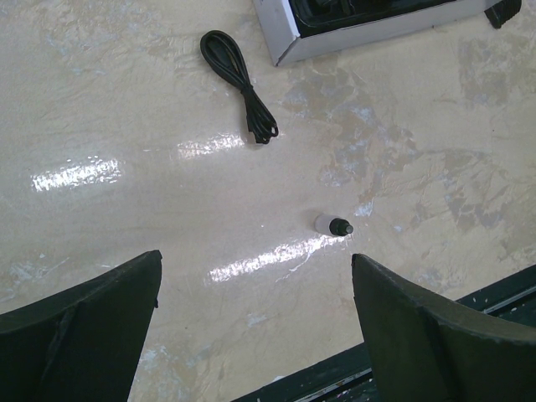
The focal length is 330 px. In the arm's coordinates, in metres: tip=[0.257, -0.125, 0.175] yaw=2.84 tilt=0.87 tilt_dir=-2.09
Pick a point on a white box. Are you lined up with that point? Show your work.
White box: at (287, 46)
Spot straight below the gripper: (217, 229)
Offset right in the image ≈ 0.052 m
Offset up in the image ≈ 0.156 m
Image right, in the arm's axes = (cos(yaw), sin(yaw)) = (cos(2.84), sin(2.84)) = (-0.955, 0.297)
Image up, in the arm's axes = (-sin(yaw), cos(yaw)) = (-0.297, -0.955)
Move = offset right × image right + offset up × image up = 0.052 × (-0.955, 0.297) + 0.156 × (-0.297, -0.955) = (-0.096, -0.134) m
Goal = tip + move = (0.257, -0.125) + (-0.096, -0.134) = (0.161, -0.259) m
Distance to move = √((-0.096)² + (-0.134)²) = 0.165 m
Lined up (within 0.02 m)? 0.165 ≥ 0.02, so no
